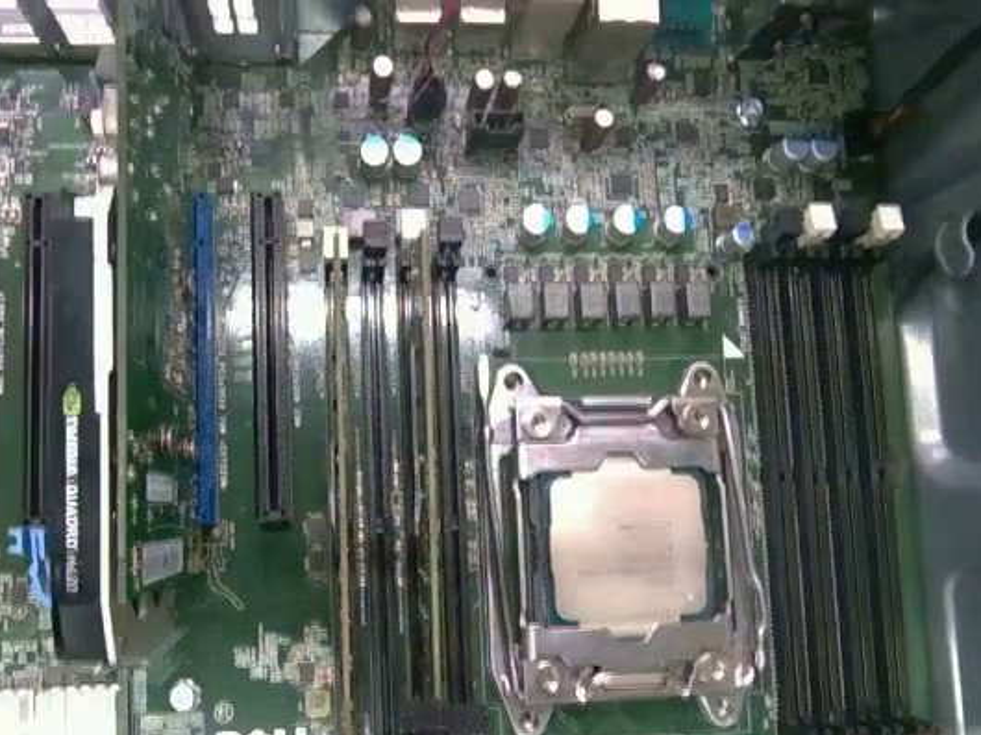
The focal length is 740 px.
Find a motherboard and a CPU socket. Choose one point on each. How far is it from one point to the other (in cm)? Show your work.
Motherboard: at (393, 371), depth: about 20.5 cm
CPU socket: at (624, 584), depth: about 19.9 cm
Offset in the image plane: about 8.6 cm
Depth offset = 20.5 - 19.9 = 0.6 cm
Straight-line distance = sqrt(offset in the image plane^2 + depth offset^2) = sqrt(8.6^2 + 0.6^2) = 8.6 cm
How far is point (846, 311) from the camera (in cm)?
21.7
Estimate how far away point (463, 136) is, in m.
0.214
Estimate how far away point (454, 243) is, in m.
0.192
